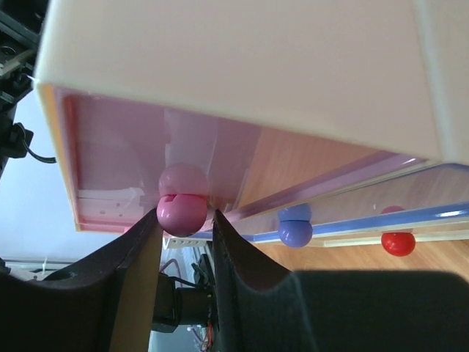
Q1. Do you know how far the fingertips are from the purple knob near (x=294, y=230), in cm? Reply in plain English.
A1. The distance separating the purple knob near (x=294, y=230) from the fingertips is 6.7 centimetres.

